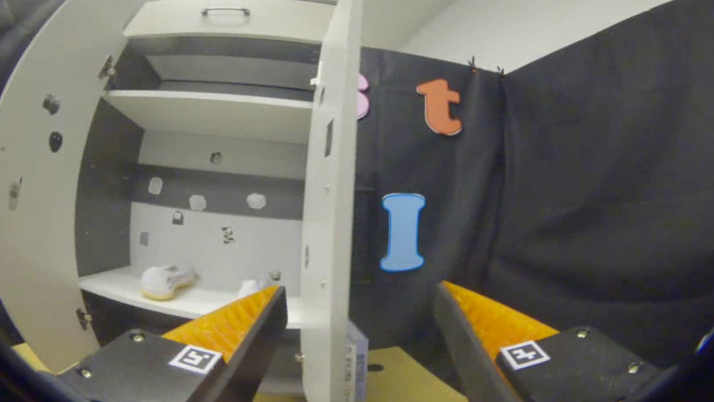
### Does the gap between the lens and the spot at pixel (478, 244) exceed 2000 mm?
No

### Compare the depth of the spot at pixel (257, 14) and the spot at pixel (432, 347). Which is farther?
The spot at pixel (432, 347)

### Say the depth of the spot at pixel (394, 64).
1005 mm

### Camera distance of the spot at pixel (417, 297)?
933 mm

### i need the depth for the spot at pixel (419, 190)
954 mm

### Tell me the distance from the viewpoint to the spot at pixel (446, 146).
988 mm

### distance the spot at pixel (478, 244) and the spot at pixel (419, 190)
343 mm

